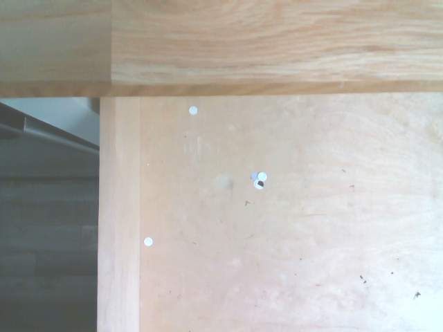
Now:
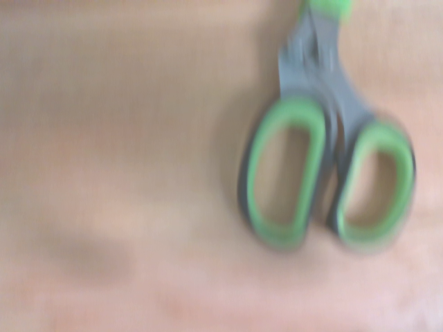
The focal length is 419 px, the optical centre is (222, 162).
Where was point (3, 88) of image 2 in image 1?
out of view
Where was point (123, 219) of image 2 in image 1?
out of view
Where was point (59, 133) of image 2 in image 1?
out of view
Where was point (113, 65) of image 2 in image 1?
out of view
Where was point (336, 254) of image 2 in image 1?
out of view
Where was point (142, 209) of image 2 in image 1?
out of view
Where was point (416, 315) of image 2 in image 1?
out of view
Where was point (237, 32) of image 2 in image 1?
out of view
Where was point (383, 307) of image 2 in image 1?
out of view
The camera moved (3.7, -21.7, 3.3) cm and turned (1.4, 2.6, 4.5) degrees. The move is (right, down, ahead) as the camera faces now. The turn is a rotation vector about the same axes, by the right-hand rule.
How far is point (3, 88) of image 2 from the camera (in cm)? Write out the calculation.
Match in image 1: out of view, so can't triangulate
Depth by eye ≈ 19.5 cm
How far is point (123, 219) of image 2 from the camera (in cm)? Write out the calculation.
Match in image 1: out of view, so can't triangulate
Depth by eye ≈ 19.0 cm
